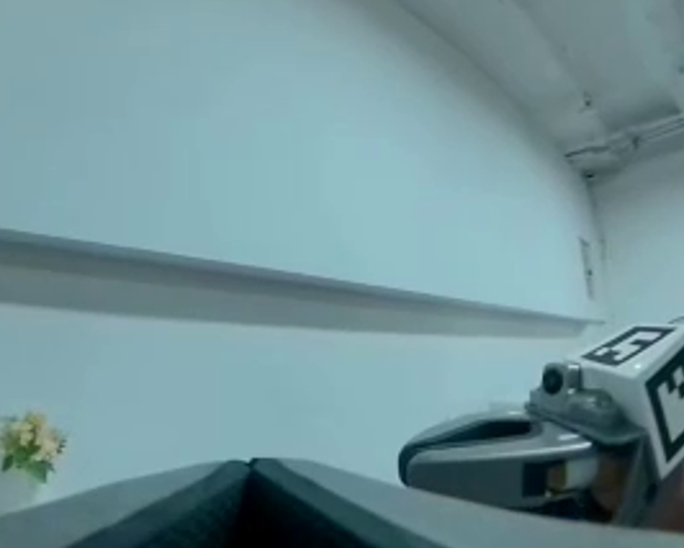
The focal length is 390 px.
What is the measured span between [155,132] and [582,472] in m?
1.058

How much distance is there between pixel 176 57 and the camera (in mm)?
981

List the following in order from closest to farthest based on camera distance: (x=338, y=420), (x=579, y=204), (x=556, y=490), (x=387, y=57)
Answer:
(x=556, y=490), (x=338, y=420), (x=387, y=57), (x=579, y=204)

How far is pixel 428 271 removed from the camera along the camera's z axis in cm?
161.9

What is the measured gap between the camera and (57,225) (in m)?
0.706

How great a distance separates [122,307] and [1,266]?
33.4cm

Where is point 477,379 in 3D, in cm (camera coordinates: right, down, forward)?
(73.4, 55.8, 206.5)

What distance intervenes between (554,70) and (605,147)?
1.470 metres

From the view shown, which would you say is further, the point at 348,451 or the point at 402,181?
the point at 402,181

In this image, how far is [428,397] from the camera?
1.754 metres

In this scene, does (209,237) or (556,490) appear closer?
(556,490)

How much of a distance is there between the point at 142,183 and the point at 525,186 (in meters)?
2.553

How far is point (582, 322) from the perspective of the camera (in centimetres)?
337.7

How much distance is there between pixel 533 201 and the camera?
271.4cm

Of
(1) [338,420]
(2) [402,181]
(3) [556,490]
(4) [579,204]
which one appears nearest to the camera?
(3) [556,490]

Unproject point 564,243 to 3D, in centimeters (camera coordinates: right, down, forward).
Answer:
(182.0, -24.9, 308.7)

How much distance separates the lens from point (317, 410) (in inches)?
51.85

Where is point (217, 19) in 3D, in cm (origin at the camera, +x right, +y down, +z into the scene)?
(-37.8, -85.3, 110.6)

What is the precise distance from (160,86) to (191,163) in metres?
0.246

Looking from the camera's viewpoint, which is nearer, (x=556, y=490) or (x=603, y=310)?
(x=556, y=490)

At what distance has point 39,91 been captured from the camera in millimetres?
702

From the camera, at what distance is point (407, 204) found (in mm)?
1604

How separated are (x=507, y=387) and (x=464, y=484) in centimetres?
239.3
